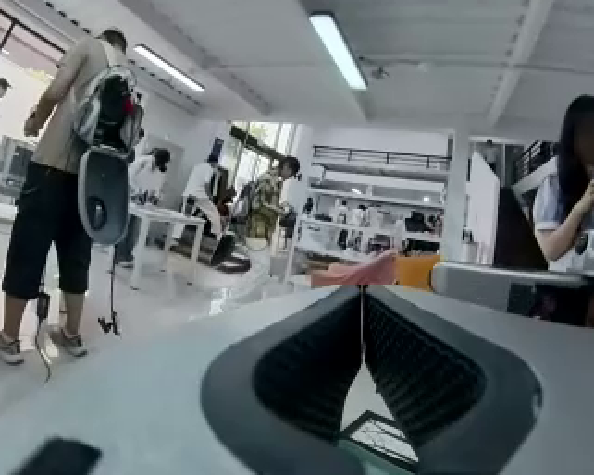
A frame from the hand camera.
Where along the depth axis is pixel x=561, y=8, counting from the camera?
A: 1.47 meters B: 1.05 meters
B

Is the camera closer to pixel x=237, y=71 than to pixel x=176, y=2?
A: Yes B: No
B

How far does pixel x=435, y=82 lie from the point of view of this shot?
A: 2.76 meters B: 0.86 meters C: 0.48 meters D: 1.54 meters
A

